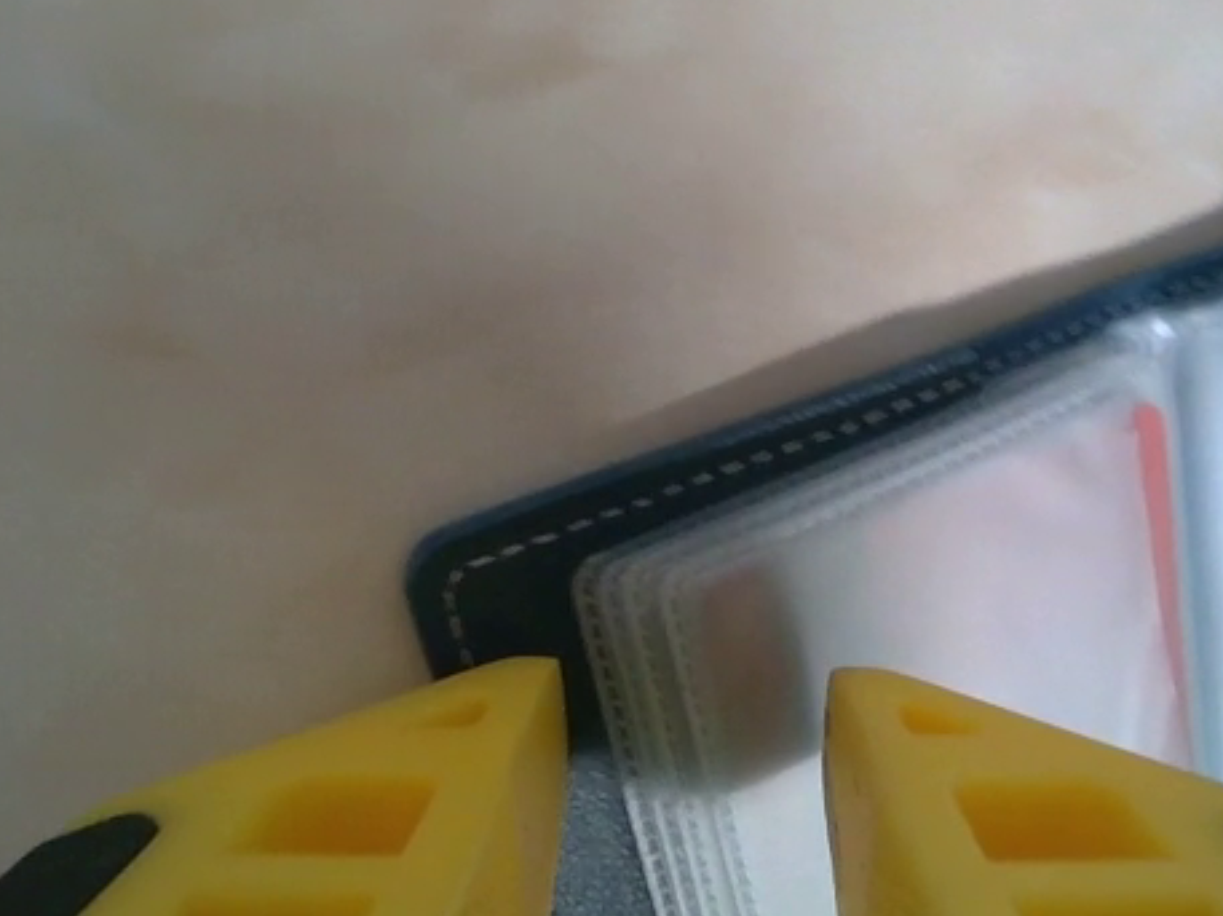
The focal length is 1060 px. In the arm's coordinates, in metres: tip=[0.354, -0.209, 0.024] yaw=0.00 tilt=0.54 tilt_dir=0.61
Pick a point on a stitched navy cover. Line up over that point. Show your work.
Stitched navy cover: at (507, 547)
Where the gripper would land: (669, 685)
Error right in the picture ≈ -0.015 m
Error up in the picture ≈ 0.015 m
Picture right, in the arm's axes = (cos(yaw), sin(yaw)) = (cos(0.00), sin(0.00)) = (1.000, 0.000)
Picture up, in the arm's axes = (-sin(yaw), cos(yaw)) = (0.000, 1.000)
Move = error right * picture right + error up * picture up = -0.015 * (1.000, 0.000) + 0.015 * (0.000, 1.000) = (-0.015, 0.015) m
New position = tip + move = (0.354, -0.209) + (-0.015, 0.015) = (0.339, -0.194) m
Distance to move = sqrt((-0.015)^2 + 0.015^2) = 0.021 m
Lined up already (within 0.02 m)? 0.021 >= 0.02, so no
